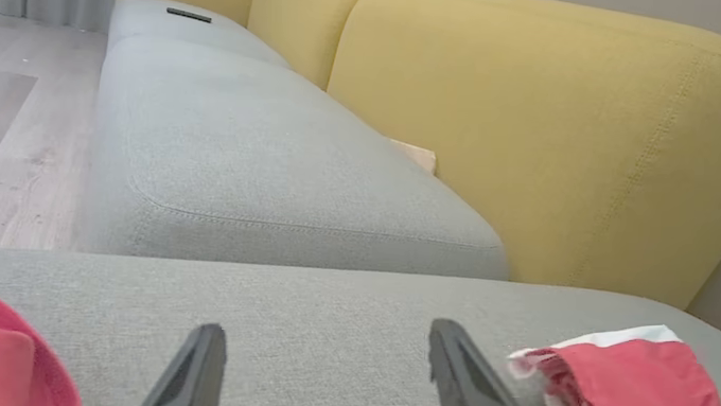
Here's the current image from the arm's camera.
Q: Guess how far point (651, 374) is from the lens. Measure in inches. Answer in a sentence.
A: The camera sees point (651, 374) at a depth of 11.5 inches.
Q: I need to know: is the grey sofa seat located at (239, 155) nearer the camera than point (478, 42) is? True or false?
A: True.
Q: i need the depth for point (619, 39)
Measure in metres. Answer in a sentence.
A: The camera sees point (619, 39) at a depth of 0.786 metres.
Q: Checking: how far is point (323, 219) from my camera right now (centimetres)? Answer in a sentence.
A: The range from the camera to point (323, 219) is 63.3 centimetres.
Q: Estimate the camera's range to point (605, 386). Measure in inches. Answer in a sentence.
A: In this image, the depth of point (605, 386) is roughly 11.0 inches.
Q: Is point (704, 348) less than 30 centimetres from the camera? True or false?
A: False.
